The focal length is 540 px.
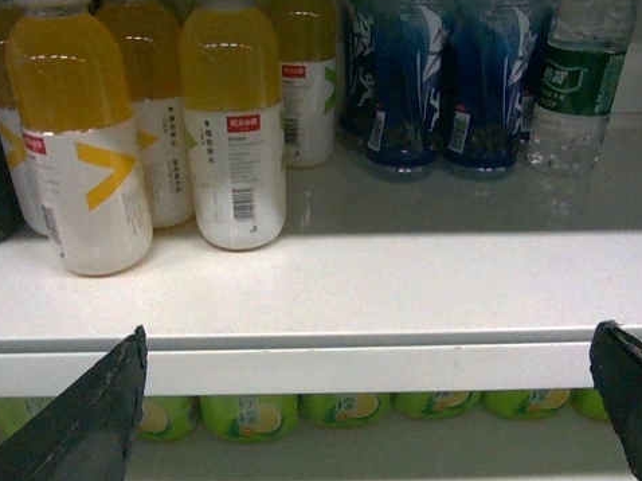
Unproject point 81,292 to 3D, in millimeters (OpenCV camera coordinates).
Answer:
(-156, 34, 347)

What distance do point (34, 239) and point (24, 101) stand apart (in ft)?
0.440

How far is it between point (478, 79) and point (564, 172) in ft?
0.423

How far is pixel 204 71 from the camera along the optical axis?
12.80 inches

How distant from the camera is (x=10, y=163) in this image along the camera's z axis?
372 mm

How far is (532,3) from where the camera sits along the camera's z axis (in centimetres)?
43.3

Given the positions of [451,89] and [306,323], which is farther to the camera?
[451,89]

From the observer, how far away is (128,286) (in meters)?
0.352

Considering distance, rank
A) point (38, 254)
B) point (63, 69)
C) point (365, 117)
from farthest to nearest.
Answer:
point (365, 117)
point (38, 254)
point (63, 69)

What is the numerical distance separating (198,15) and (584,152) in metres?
0.370

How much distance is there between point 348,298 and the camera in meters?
0.345

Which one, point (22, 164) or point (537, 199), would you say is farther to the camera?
point (537, 199)

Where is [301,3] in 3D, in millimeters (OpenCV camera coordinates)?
(-17, -204, 453)

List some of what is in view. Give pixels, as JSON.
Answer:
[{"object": "water bottle", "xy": [584, 46]}]

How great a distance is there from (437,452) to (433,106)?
34.4cm

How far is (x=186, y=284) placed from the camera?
1.167 feet

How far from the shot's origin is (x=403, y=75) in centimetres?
45.2

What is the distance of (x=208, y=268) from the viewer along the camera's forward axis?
371 mm
